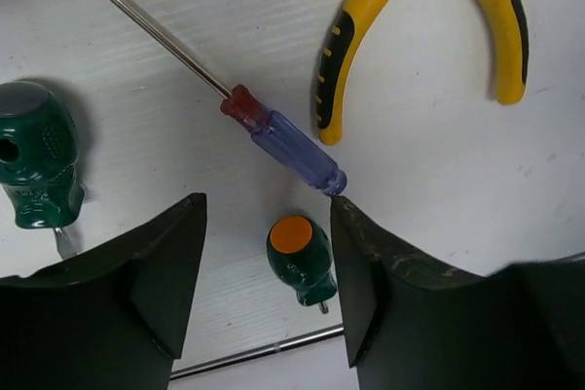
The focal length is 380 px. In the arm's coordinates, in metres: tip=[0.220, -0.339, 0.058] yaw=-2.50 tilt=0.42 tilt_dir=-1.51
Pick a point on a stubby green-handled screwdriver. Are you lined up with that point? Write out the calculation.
Stubby green-handled screwdriver: pixel (27, 147)
Where the gripper would land: (249, 150)
Error right in the image ≈ -0.081 m
Error up in the image ≈ 0.028 m
Image right, in the arm's axes = (cos(yaw), sin(yaw)) = (cos(-2.50), sin(-2.50)) = (-0.801, -0.598)
Image up, in the arm's axes = (-sin(yaw), cos(yaw)) = (0.598, -0.801)
Move = error right × image right + error up × image up = -0.081 × (-0.801, -0.598) + 0.028 × (0.598, -0.801) = (0.082, 0.026) m
Goal = tip + move = (0.220, -0.339) + (0.082, 0.026) = (0.302, -0.313) m
Distance to move = √(0.082² + 0.026²) = 0.086 m
Lined up (within 0.02 m)? 0.086 ≥ 0.02, so no
